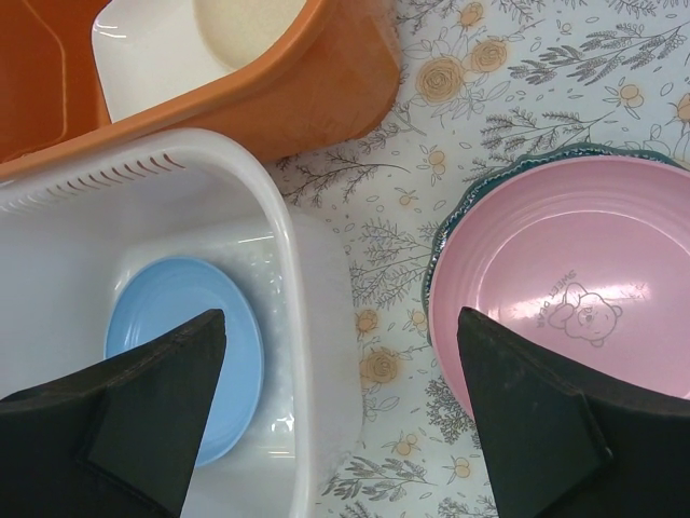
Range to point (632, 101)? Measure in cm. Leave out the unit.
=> 29.1
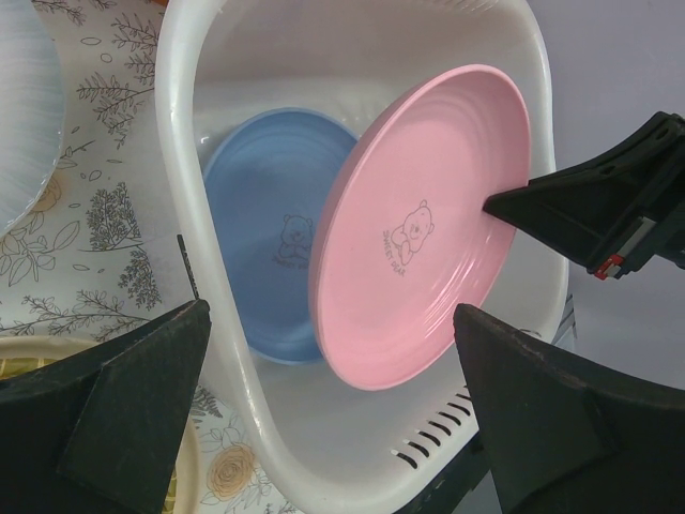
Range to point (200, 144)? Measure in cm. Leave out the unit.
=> 29.6
